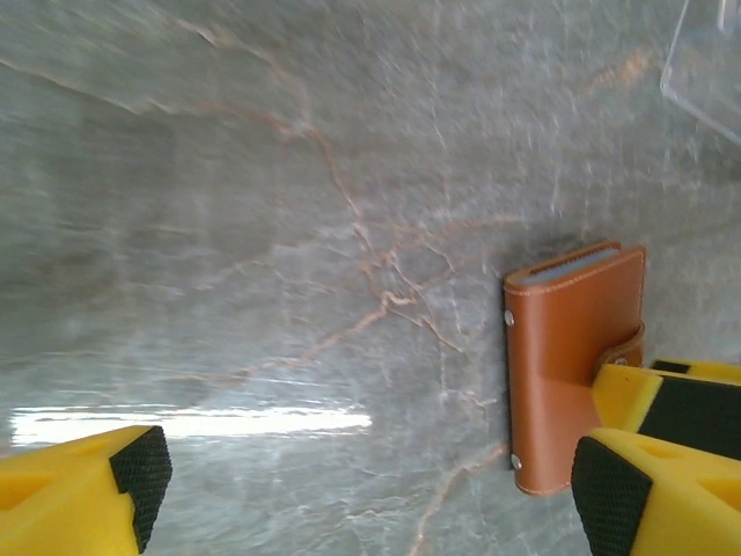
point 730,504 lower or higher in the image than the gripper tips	lower
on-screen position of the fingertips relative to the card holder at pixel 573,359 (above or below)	below
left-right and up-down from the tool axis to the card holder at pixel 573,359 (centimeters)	right: 9 / down: 5
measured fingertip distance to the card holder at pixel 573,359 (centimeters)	14
